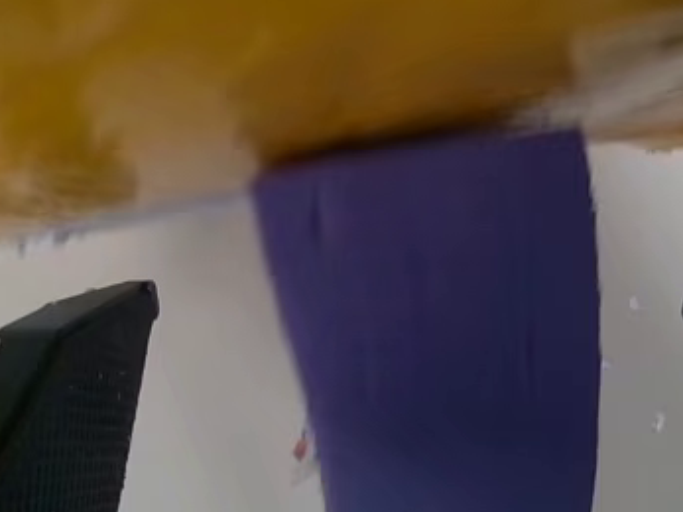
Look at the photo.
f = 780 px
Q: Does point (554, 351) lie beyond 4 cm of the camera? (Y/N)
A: Y
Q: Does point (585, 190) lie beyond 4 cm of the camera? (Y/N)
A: Y
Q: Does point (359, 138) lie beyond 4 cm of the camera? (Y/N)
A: Y
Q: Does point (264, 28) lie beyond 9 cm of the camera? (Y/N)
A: N
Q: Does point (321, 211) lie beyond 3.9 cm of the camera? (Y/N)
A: Y
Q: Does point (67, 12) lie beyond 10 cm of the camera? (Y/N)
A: N
